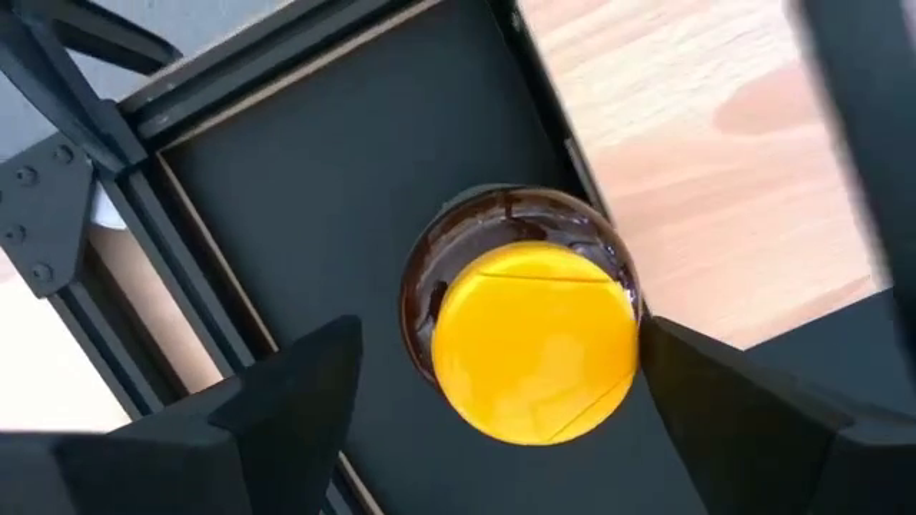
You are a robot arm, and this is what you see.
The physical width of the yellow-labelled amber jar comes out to 62 mm.
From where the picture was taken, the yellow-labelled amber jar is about 105 mm away.
